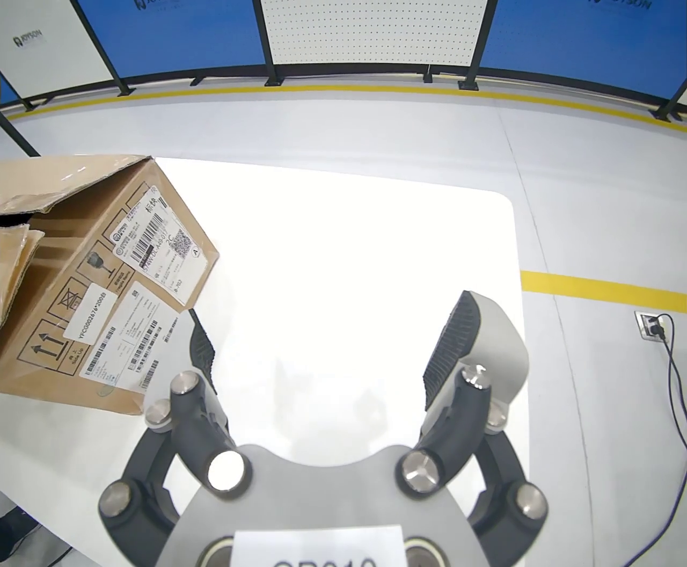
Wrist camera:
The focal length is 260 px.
Is the surface at (x=324, y=60) more distant from the camera than 1 m?
yes
Say whether the surface at (x=298, y=448) is located less than 0.1 m from the camera that shot this.
no
How far away from the viewer does the surface at (x=96, y=102) sit?
about 2.173 m
How far off is the surface at (x=419, y=53) from whoever took this picture?
about 1.703 m
Depth of the surface at (x=584, y=499) from the viewer?
about 0.617 m
